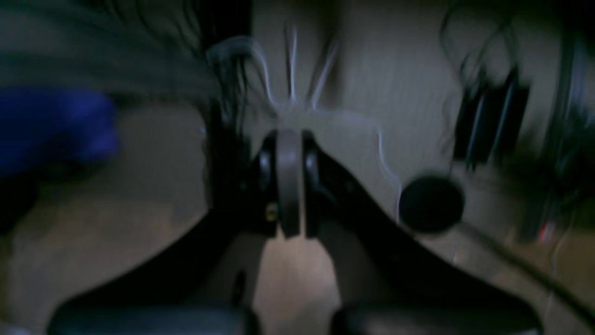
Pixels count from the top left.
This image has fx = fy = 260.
Give me the difference in range between the point at (479, 256) and the point at (369, 69), the first being farther. 10 cm
What is the direct line distance between the point at (518, 26) and the point at (32, 305)? 106 cm
what depth is the point at (289, 76) at 43 cm
Quick one: depth of the point at (32, 305)? 52 cm
Find the distance between the point at (393, 199) and the point at (289, 76). 30 cm
Need depth of the point at (518, 26) from the camera. 42 cm
Based on this photo, what's the distance between the point at (479, 256) and the point at (369, 69)? 45 cm
How far does the point at (127, 251) lie from the point of view of this shot? 50 cm
